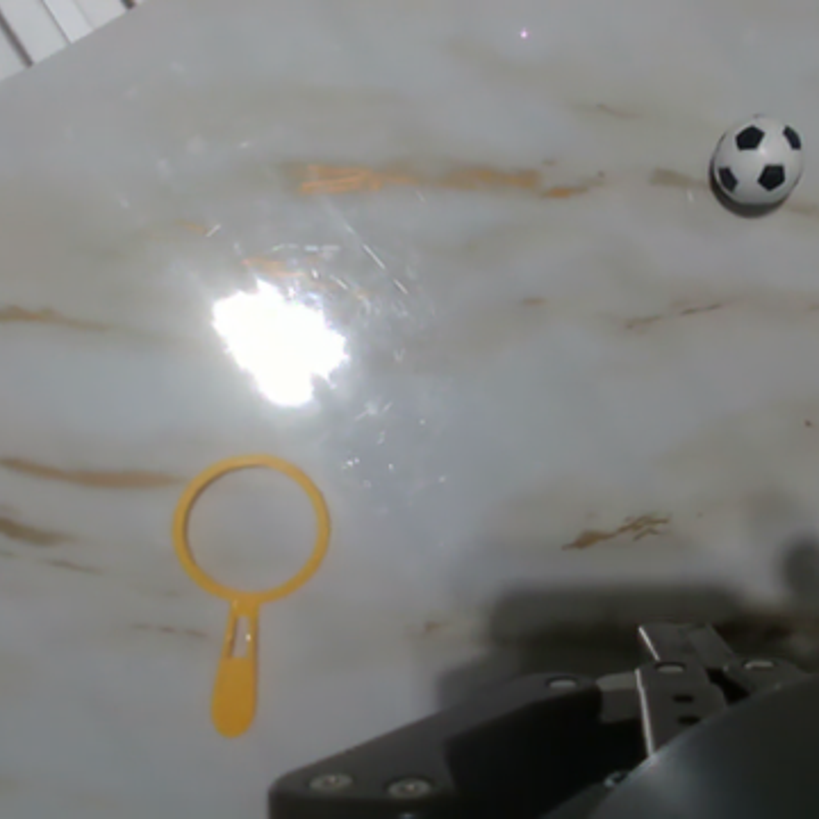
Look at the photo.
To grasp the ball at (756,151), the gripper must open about 1.3 inches.
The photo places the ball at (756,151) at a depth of 16.0 inches.
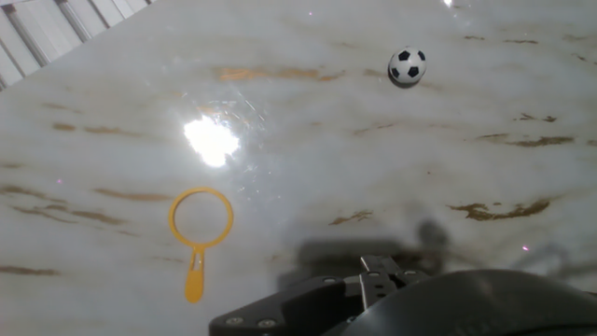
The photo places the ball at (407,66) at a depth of 16.0 inches.
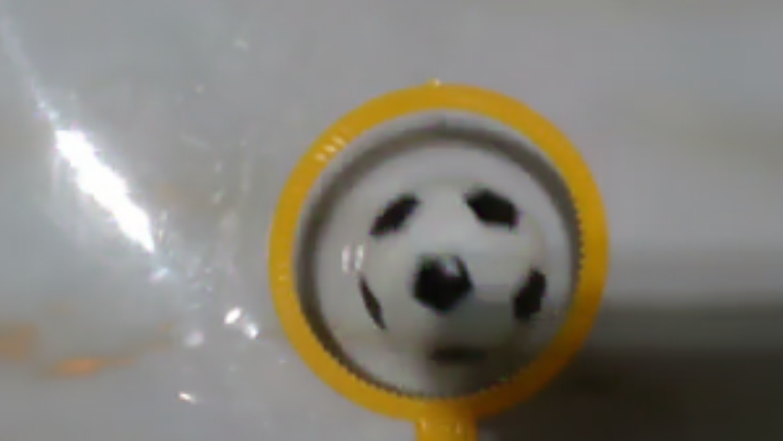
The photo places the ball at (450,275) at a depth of 9.4 inches.
